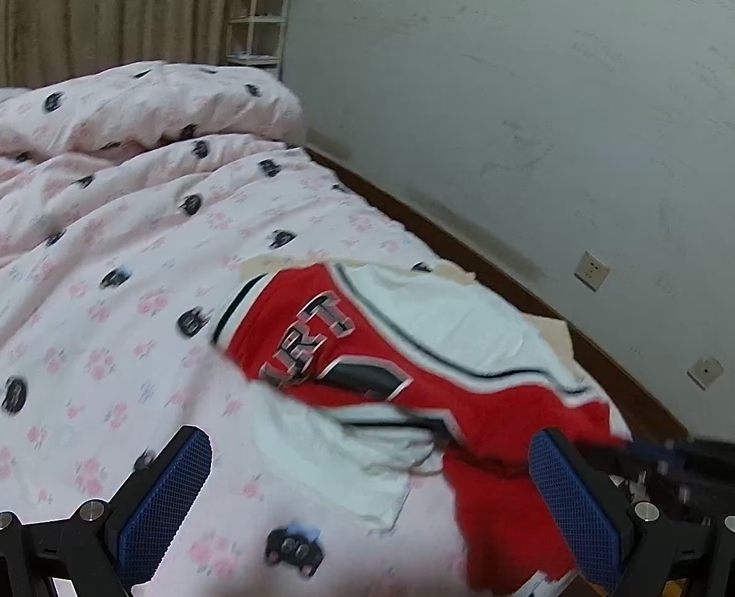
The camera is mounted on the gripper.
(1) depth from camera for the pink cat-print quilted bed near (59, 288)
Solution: Looks like 27.0 centimetres.
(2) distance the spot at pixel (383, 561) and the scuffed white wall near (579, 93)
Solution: Around 96.5 centimetres, point to point.
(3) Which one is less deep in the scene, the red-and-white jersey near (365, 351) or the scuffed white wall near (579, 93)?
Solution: Pretty sure it's the red-and-white jersey.
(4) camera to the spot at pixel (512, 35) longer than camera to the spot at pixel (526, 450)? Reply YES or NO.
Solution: YES
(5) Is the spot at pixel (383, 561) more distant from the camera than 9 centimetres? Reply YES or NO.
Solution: YES
